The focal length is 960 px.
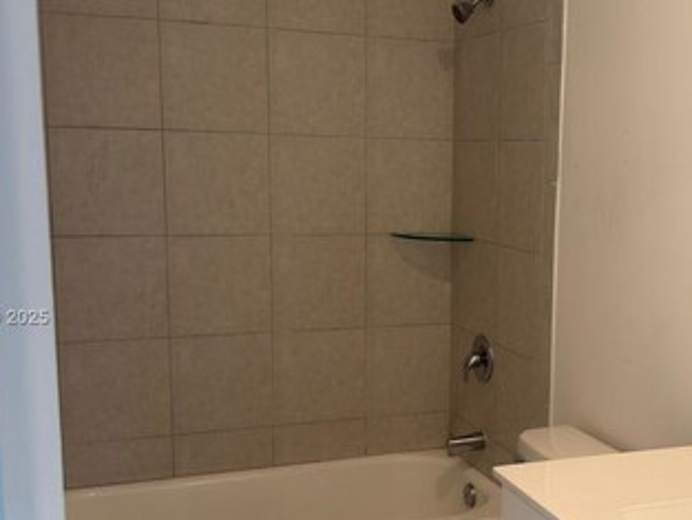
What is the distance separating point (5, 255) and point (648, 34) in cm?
189

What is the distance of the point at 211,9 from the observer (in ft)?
10.0

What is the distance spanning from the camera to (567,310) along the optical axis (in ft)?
8.27

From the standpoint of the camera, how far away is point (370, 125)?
10.6 feet

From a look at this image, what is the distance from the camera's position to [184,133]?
3.07 meters

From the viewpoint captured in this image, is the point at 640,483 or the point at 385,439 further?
the point at 385,439

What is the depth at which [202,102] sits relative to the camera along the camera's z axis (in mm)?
3079

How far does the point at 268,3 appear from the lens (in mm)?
3097

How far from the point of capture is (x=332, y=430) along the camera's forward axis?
333 cm

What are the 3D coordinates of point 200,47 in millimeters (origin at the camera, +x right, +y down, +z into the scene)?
(-436, -644, 3056)

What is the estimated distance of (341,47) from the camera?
318 centimetres

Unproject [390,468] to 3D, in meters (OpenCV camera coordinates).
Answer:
(0.16, 0.74, 3.35)

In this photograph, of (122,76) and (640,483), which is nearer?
(640,483)

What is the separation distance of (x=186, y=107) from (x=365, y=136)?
1.90 feet

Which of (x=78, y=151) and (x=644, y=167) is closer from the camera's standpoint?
(x=644, y=167)

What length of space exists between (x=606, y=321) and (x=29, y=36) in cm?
200

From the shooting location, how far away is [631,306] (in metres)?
2.21

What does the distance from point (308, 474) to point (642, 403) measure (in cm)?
143

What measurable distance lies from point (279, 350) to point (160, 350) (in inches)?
15.0

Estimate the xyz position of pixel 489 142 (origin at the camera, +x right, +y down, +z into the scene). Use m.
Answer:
(0.45, -0.37, 2.99)

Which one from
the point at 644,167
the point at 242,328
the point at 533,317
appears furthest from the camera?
the point at 242,328

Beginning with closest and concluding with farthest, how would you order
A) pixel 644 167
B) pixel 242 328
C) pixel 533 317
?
pixel 644 167, pixel 533 317, pixel 242 328

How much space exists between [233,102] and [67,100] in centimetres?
48
